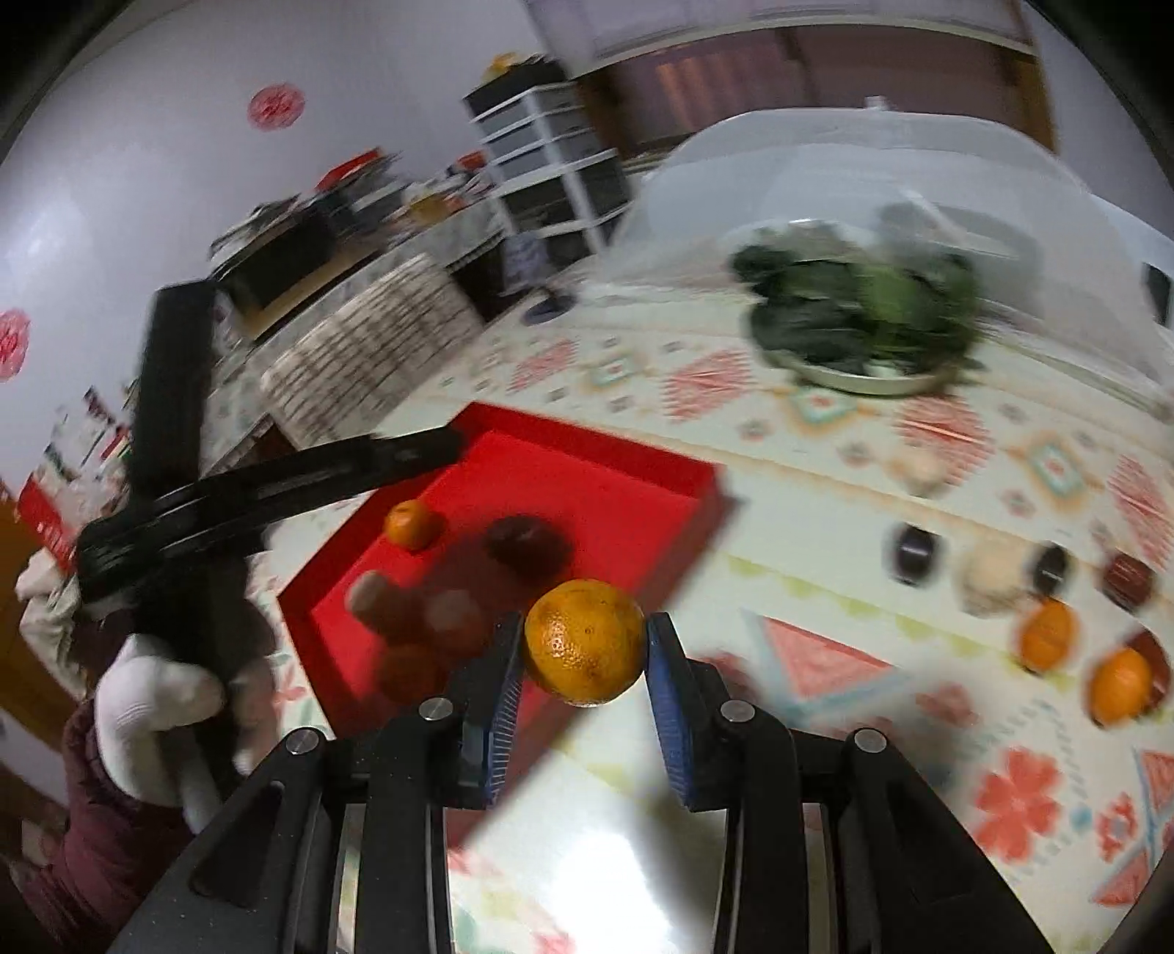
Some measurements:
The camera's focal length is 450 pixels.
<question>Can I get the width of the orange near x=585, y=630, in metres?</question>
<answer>0.029 m</answer>
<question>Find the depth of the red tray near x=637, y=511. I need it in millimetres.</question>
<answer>263 mm</answer>
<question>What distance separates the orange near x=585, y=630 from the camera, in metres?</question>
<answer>0.105 m</answer>
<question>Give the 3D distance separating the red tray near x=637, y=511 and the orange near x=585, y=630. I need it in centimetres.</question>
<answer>16.4 cm</answer>
